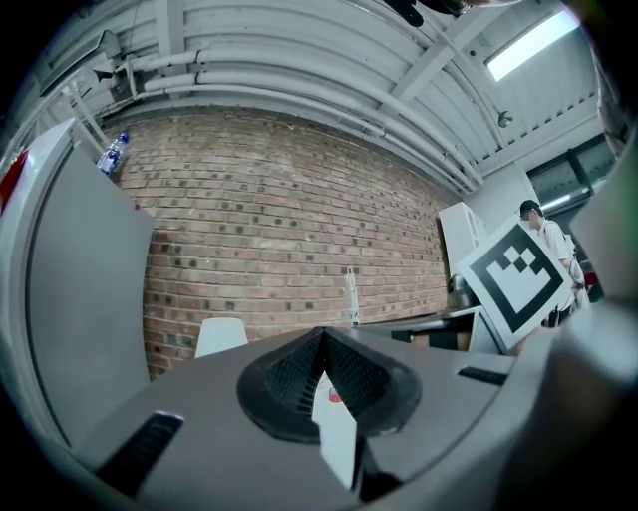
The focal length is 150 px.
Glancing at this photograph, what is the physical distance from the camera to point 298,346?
7.6 centimetres

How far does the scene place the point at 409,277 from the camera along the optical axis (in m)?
0.98

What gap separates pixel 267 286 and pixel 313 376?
2.022 feet

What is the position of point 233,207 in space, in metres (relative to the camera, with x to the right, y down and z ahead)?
(-0.429, -0.225, 0.664)

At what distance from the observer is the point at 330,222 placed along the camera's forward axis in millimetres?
839

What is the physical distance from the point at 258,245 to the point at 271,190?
31.2cm

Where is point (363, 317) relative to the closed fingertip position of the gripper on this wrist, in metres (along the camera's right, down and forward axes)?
(0.228, 0.311, 0.678)

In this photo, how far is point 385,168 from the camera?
45.92 inches

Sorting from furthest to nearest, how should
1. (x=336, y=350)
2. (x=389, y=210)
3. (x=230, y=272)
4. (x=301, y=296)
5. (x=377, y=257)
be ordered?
(x=389, y=210) > (x=377, y=257) > (x=301, y=296) > (x=230, y=272) > (x=336, y=350)

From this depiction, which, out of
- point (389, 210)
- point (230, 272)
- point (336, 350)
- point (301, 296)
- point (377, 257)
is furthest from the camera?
point (389, 210)

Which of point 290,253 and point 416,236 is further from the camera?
point 416,236

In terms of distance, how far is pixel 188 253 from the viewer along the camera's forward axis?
549 mm

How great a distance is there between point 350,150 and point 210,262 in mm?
1220

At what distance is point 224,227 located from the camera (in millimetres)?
632

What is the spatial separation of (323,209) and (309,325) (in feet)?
2.05

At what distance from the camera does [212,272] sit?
22.64 inches

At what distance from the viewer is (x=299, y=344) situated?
79 mm

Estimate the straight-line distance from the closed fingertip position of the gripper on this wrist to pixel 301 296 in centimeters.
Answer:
61.5

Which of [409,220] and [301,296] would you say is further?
[409,220]

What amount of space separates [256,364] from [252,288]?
0.65m

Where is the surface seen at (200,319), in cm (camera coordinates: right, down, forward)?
(-51.6, 28.8, 51.4)

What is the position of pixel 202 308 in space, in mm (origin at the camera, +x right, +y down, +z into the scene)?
(-507, 241, 527)

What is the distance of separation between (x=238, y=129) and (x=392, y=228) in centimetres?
126.1

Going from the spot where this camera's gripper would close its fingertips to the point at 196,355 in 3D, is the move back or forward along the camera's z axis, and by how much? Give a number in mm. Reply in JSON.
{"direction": "forward", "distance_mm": 242}

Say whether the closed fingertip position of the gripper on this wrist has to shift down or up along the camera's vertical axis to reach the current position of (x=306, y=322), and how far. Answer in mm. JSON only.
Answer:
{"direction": "down", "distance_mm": 280}

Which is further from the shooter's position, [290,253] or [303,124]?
[303,124]

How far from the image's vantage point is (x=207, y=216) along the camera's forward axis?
0.61 metres
